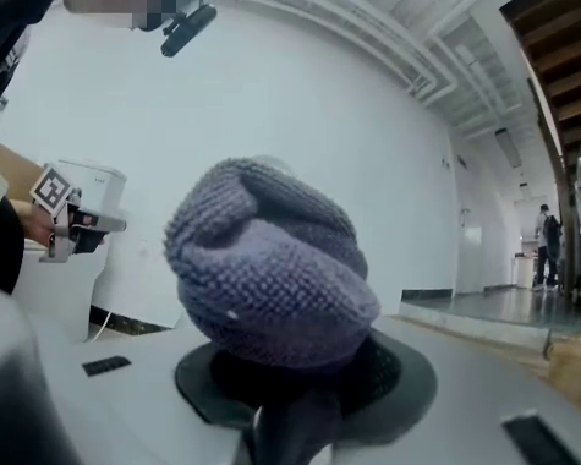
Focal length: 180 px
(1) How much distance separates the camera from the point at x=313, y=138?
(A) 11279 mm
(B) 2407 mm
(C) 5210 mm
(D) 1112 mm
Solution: D
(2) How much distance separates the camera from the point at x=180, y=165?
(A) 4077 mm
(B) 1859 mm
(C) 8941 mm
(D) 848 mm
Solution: D
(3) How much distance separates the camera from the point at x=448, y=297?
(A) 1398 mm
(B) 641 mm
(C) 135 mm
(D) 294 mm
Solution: A
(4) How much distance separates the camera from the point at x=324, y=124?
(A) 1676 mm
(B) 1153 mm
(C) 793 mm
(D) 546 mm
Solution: B
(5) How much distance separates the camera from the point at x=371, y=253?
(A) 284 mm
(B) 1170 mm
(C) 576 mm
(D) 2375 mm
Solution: B
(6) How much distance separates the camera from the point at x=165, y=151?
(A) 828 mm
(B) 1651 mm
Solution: A
